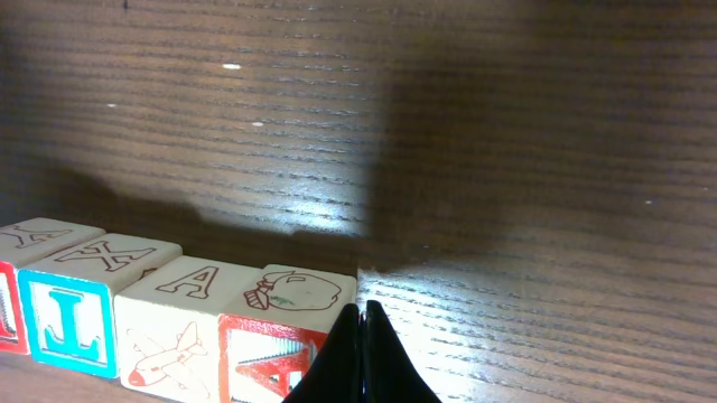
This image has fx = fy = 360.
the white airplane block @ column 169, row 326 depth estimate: 0.09 metres
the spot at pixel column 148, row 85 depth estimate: 0.11 metres
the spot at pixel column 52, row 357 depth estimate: 0.10 metres
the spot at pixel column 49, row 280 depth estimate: 0.10 metres
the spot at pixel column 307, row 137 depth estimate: 0.10 metres
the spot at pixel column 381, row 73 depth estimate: 0.10 metres
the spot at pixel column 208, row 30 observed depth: 0.10 metres
